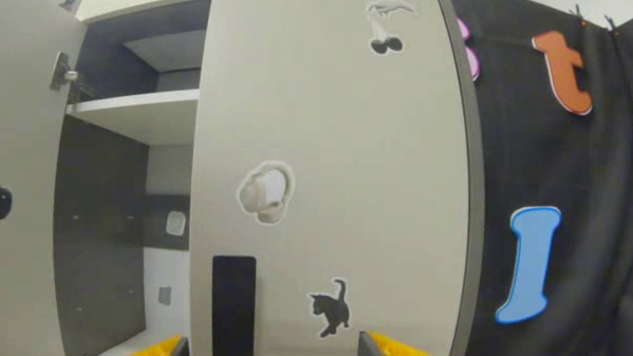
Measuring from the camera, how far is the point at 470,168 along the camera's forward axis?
0.310 m

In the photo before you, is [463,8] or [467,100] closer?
[467,100]

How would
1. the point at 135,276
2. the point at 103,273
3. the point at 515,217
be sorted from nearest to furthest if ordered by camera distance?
the point at 103,273 < the point at 135,276 < the point at 515,217

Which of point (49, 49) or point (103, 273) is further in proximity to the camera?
point (103, 273)

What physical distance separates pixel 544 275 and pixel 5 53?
1077mm

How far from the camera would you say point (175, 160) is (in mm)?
621

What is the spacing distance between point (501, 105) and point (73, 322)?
959 millimetres

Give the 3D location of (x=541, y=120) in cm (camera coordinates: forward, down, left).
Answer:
(67.4, -16.2, -54.8)

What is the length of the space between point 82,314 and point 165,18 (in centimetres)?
52.7

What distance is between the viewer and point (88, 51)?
1.276 ft

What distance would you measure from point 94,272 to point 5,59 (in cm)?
38.2

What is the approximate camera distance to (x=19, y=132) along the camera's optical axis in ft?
0.901

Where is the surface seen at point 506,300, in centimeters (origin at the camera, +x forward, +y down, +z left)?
(65.7, 31.2, -46.1)

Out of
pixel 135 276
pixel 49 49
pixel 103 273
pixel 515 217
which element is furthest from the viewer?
pixel 515 217

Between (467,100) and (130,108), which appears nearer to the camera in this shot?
(467,100)

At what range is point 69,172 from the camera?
1.252 feet

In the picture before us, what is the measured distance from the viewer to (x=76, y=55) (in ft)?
1.191

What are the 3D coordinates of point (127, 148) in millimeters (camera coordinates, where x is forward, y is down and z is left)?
(537, -66, 338)

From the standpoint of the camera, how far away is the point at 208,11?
405 millimetres

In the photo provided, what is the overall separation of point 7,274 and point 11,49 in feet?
0.983

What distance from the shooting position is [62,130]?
1.190ft

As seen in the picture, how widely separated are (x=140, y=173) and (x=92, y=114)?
0.692 feet

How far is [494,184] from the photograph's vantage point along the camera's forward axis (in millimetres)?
678
